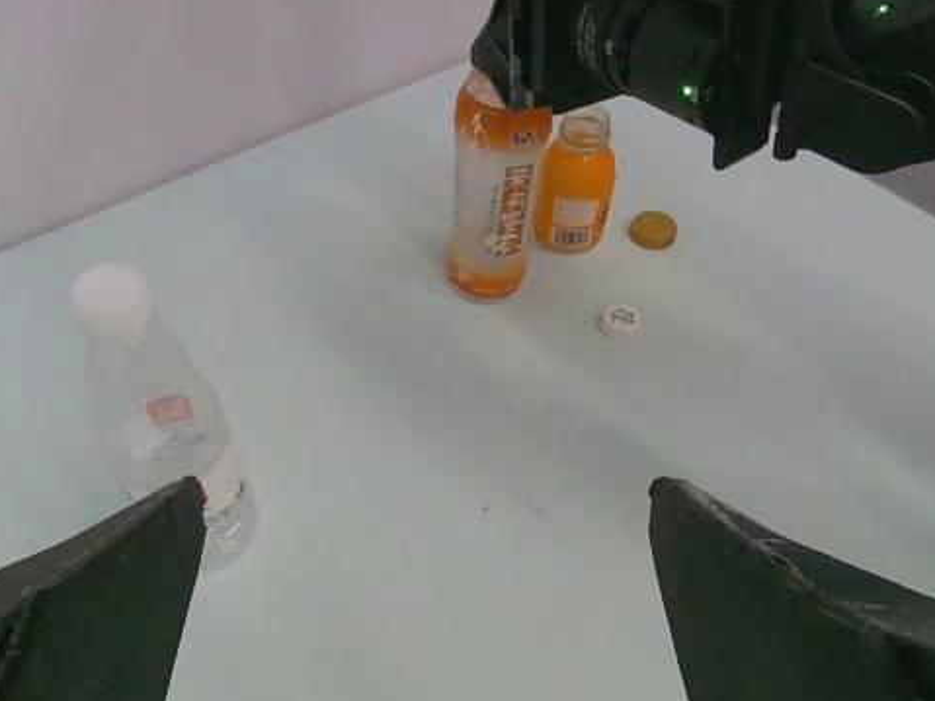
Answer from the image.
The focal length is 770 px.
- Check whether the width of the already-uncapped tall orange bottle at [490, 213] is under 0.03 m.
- No
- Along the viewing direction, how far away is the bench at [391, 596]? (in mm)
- 476 mm
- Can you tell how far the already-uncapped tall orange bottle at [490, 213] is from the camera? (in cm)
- 55.0 cm
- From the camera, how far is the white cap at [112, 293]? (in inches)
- 12.8 in
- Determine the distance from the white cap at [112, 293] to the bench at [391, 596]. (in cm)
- 25.1 cm
